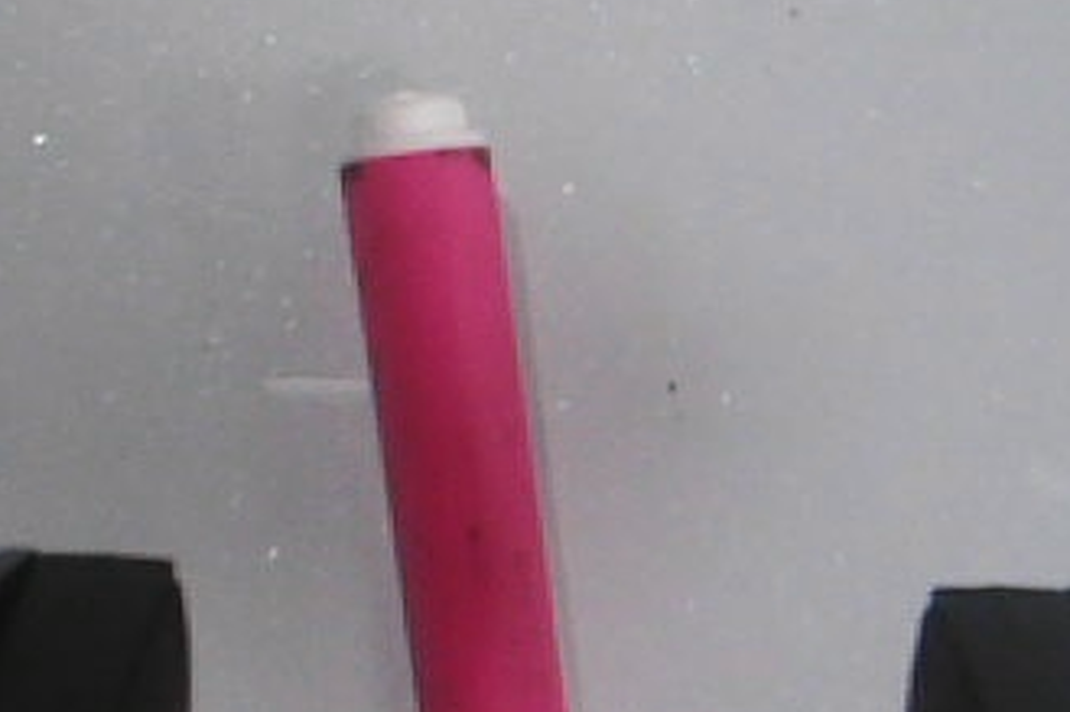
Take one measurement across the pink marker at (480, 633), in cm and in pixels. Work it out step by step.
Physical span ≈ 1.5 cm
Endpoints: (411, 643), (553, 623)
Apparent span = √((553 - 411)² + (643 - 623)²) = 143 px
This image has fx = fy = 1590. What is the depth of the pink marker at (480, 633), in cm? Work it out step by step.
Depth = focal length · physical span / apparent span = 1590 · 1.5 / 143 = 16.7 cm
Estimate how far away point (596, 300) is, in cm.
17.1
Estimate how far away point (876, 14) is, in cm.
17.0
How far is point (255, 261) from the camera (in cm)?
17.1
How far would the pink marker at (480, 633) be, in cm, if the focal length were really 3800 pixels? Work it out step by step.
Depth = focal length · physical span / apparent span = 3800 · 1.5 / 143 = 39.9 cm
